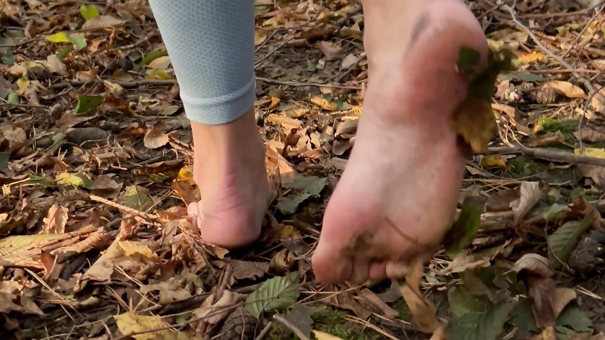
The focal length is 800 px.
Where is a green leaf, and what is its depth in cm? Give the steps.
Location: (464, 226)
Edge pixels: (450, 256), (478, 198)
Size in pixels = √((478 - 450)² + (256 - 198)²) = 64 px
Real size ≈ 5.3 cm
Distance from the camera = focal length × real size / size in pixels = 800 × 5.3 / 64 = 66.2 cm
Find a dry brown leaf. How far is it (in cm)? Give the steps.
Location: (418, 301)
Edge pixels: (412, 263), (429, 332)
Size in pixels = √((429 - 412)² + (332 - 263)²) = 71 px
Real size ≈ 5.9 cm
Distance from the camera = focal length × real size / size in pixels = 800 × 5.9 / 71 = 66.5 cm
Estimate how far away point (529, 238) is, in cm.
79.7
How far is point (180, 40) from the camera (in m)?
0.745
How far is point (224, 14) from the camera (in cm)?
73.4
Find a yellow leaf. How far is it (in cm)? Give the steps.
Location: (475, 123)
Edge pixels: (469, 98), (482, 152)
Size in pixels = √((482 - 469)² + (152 - 98)²) = 56 px
Real size ≈ 4.5 cm
Distance from the camera = focal length × real size / size in pixels = 800 × 4.5 / 56 = 64.3 cm
